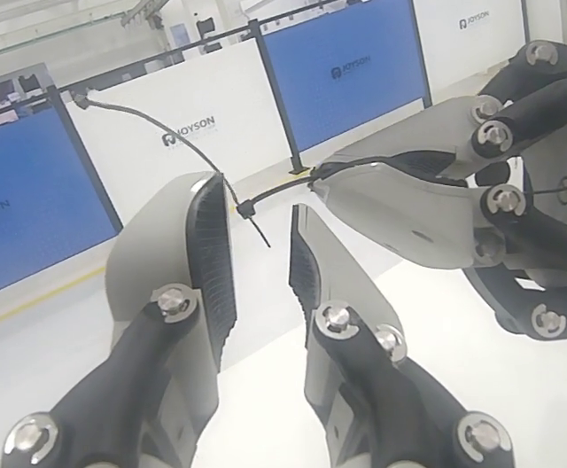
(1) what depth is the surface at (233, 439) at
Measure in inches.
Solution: 18.4
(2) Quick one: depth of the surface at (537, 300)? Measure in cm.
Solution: 12.0
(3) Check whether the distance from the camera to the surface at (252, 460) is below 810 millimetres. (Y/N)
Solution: Y
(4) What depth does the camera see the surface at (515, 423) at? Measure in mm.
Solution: 393
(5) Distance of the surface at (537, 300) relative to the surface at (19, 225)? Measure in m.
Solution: 3.148
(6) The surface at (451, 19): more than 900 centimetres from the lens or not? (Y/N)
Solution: N
